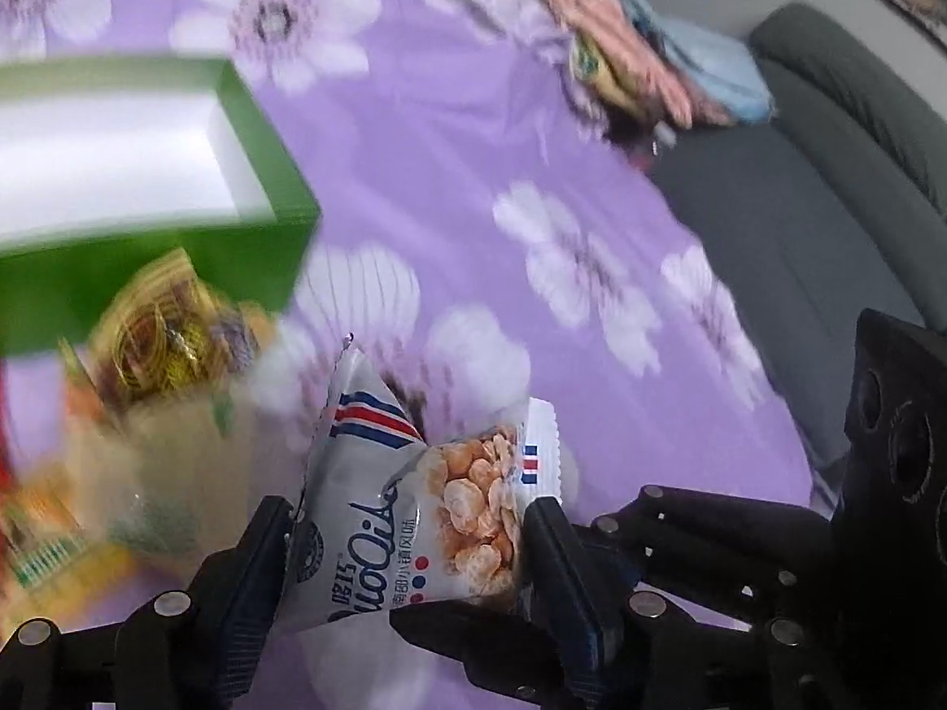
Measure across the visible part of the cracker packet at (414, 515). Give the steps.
True size: about 5.0 cm
Endpoints: (305, 484), (519, 546)
Size in the image = sqrt((519 - 305)^2 + (546 - 484)^2) = 223 px
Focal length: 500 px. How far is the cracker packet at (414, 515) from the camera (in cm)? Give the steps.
Distance = focal length * true size / size in the image = 500 * 5.0 / 223 = 11.2 cm
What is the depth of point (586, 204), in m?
0.614
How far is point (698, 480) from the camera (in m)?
0.355
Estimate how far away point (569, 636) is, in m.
0.077
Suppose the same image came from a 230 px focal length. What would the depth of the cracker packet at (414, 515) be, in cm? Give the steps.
Distance = focal length * true size / size in the image = 230 * 5.0 / 223 = 5.2 cm
